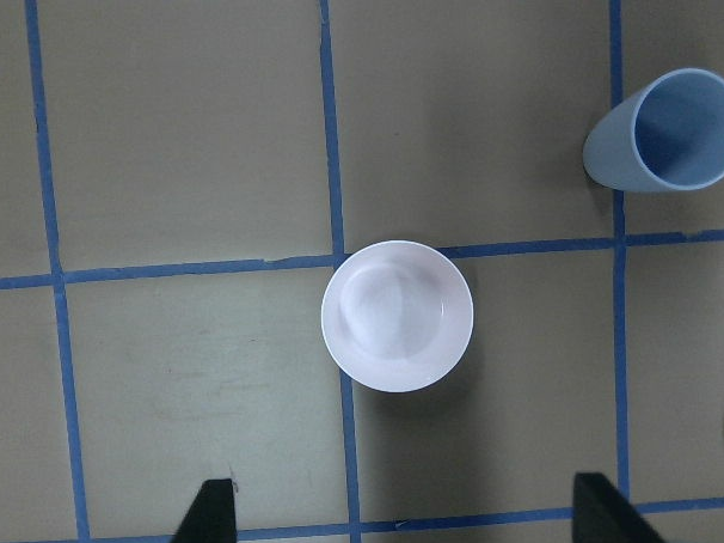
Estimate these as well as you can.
fingertips to the cup near (668, 140), forward component along the approach axis only? Report lengths in centimetres. Use a full sentence.
The gripper's remaining advance to be level with the cup near (668, 140) is 29.1 cm.
tell me up or down in the wrist image to point at the cup near (668, 140)
Use a full sentence.
In this camera frame, the fingers aim at the cup near (668, 140) once they move up.
right shift needed to reach the cup near (668, 140)? (Y/N)
Y.
